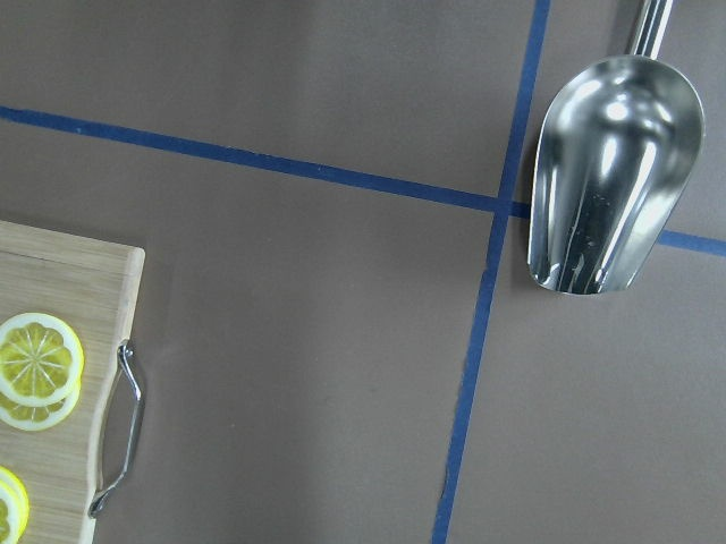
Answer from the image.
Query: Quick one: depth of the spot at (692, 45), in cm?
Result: 35 centimeters or so.
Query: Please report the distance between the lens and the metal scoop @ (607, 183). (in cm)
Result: Roughly 32 centimeters from the viewpoint.
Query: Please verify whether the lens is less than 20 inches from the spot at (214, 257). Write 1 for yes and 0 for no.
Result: 1
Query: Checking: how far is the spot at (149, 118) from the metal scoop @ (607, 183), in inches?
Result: Looks like 12 inches.
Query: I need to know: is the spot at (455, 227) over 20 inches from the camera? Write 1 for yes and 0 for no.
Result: 0
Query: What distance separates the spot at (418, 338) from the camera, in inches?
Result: Estimated at 14 inches.
